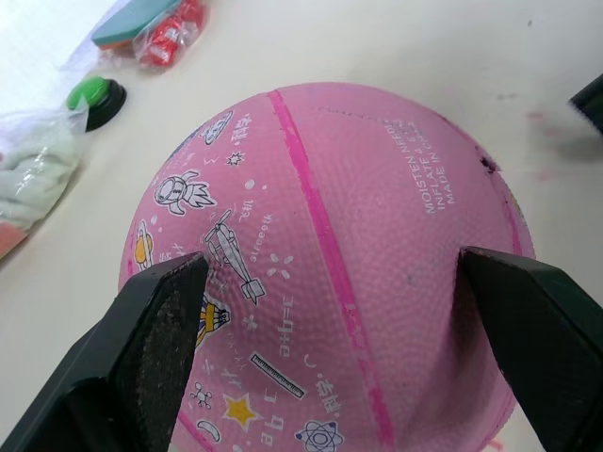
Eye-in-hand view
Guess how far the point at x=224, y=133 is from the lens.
I'd estimate 4.8 inches.
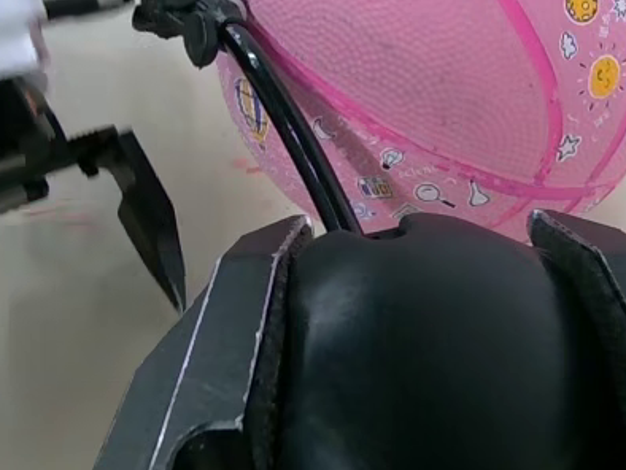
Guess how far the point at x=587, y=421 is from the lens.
I'd estimate 2.5 inches.
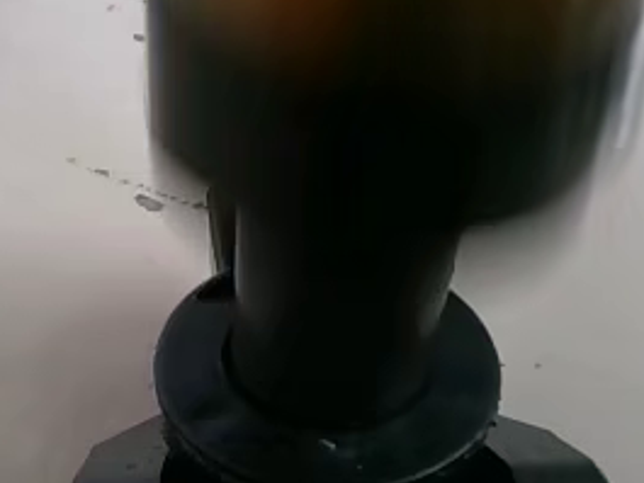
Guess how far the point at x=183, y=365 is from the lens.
I'd estimate 3.1 inches.
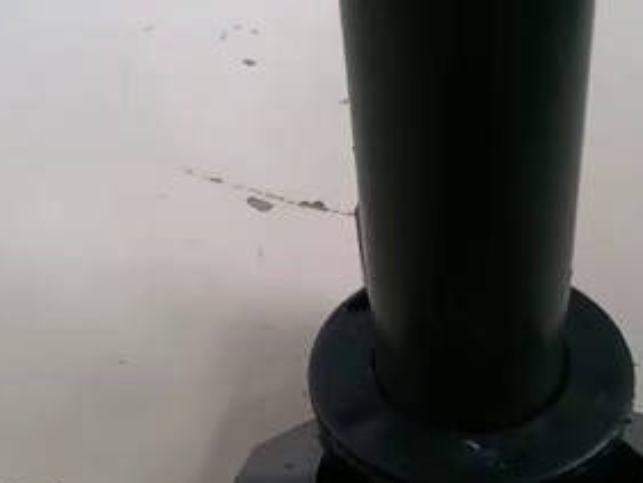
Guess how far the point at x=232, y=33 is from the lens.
I'd estimate 7.0 inches.
